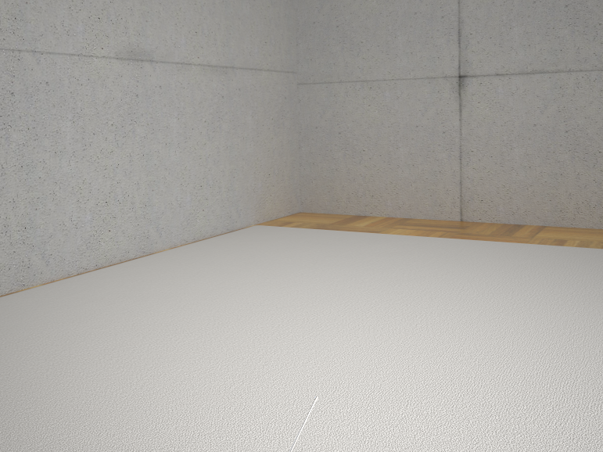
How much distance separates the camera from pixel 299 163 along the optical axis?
586 centimetres

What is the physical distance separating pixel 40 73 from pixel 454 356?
246 centimetres

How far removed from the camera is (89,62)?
3752 mm

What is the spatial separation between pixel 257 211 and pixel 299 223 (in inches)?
13.3

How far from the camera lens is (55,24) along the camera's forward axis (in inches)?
139

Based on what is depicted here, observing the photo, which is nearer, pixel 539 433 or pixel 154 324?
pixel 539 433

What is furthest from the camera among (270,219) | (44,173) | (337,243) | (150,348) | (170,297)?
(270,219)

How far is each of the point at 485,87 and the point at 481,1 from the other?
629 mm

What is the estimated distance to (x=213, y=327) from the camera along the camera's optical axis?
2.82m

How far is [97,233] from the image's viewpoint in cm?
391

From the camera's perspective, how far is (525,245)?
169 inches

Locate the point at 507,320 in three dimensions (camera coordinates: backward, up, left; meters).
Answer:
(-2.81, -0.37, -0.83)

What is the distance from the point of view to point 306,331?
274cm

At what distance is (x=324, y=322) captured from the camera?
285 centimetres

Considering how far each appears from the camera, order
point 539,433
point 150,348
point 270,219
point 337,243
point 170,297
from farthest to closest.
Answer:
point 270,219 → point 337,243 → point 170,297 → point 150,348 → point 539,433

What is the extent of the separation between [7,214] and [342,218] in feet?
9.06

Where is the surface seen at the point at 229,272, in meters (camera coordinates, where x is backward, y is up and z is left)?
(-3.76, -0.25, 0.39)

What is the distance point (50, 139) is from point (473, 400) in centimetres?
253

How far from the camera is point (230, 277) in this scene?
12.0 feet

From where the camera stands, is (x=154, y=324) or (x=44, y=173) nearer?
(x=154, y=324)

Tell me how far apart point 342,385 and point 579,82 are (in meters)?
3.39

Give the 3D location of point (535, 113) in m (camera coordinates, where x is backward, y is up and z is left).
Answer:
(-4.85, 0.80, -1.67)

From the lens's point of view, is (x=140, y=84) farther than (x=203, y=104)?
No
